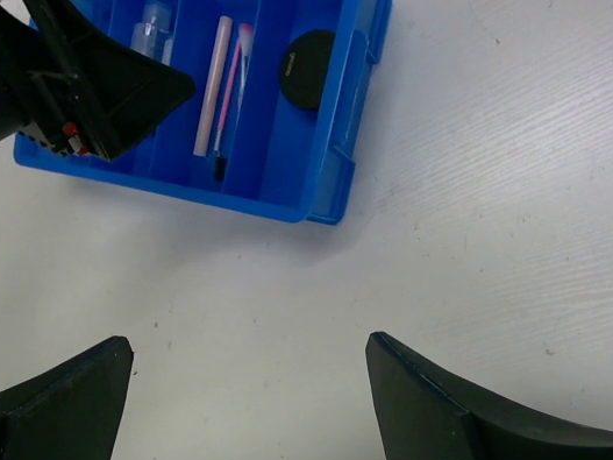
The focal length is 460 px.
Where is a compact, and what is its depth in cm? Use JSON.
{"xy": [304, 66], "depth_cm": 37.0}
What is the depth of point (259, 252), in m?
0.431
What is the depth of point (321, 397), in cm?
40.5
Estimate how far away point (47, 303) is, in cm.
57.8
